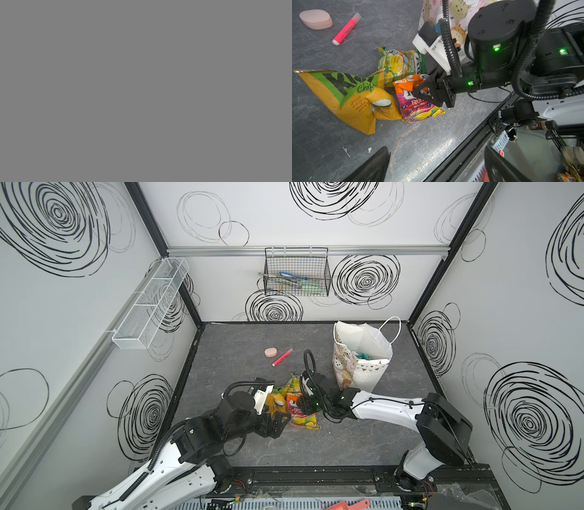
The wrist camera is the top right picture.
Q1. The orange-multicolour candy packet at [418, 108] — depth? Round it.
A1. 24 centimetres.

Q2. Lateral offset, tool tip to the yellow-orange chips packet at [347, 97]? Round it.
A2. Left by 18 centimetres.

Q3. need to line the fingers up with the orange-multicolour candy packet at [418, 108], which way, left or right?
A3. Left.

Q4. From this vantage point, how far off is the yellow-orange chips packet at [347, 97]? Round it.
A4. 20 centimetres.

